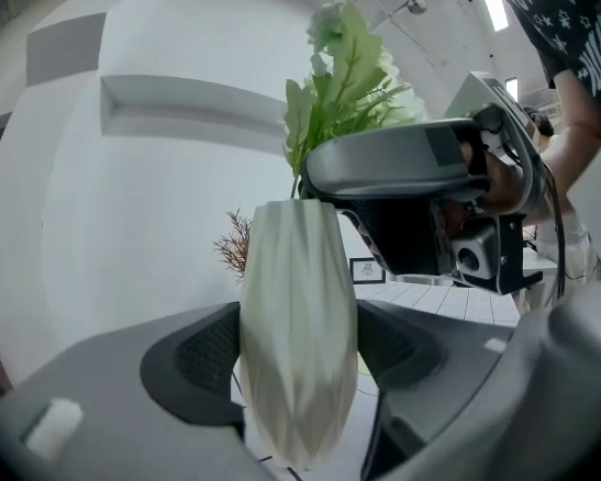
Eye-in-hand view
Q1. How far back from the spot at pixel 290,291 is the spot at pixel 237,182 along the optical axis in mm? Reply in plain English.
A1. Around 510 millimetres deeper.

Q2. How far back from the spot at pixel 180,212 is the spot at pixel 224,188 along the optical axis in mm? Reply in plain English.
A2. Around 77 millimetres deeper.

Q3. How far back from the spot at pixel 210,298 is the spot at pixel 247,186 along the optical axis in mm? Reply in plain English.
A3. Around 81 millimetres deeper.

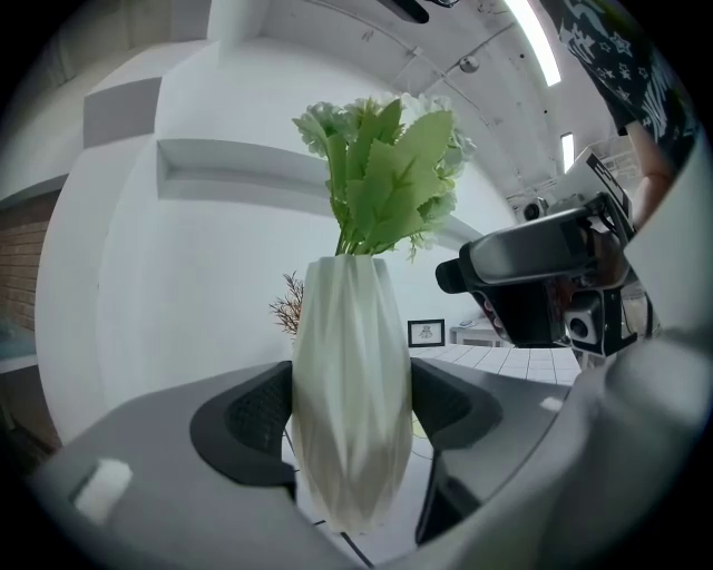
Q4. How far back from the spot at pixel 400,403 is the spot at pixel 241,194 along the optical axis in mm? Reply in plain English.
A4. Around 461 millimetres deeper.

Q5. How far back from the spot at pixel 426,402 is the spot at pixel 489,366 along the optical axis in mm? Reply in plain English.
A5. Around 275 millimetres deeper.

